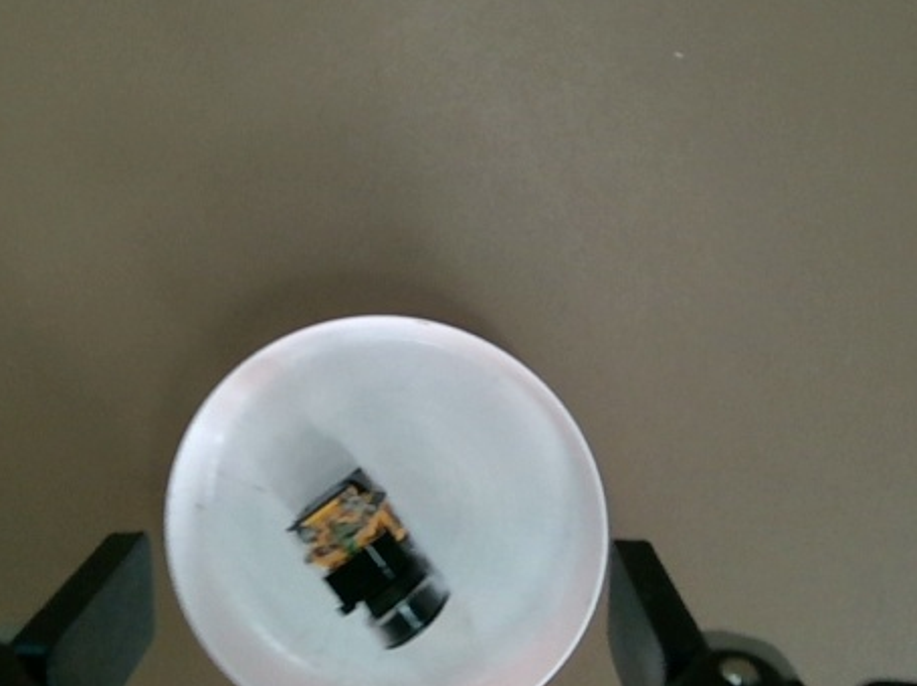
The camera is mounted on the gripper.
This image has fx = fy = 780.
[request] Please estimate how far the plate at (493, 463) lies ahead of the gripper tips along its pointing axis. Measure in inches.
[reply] Roughly 7 inches ahead of the tips.
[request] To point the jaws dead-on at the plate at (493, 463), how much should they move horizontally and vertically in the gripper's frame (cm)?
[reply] Shift 4 centimeters right and 4 centimeters down.
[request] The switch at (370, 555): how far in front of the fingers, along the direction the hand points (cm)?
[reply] 14 centimeters more.
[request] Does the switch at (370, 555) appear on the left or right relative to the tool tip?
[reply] Should be left.
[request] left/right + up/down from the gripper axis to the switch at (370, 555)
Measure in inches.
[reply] Move 1 inch left and 3 inches down.
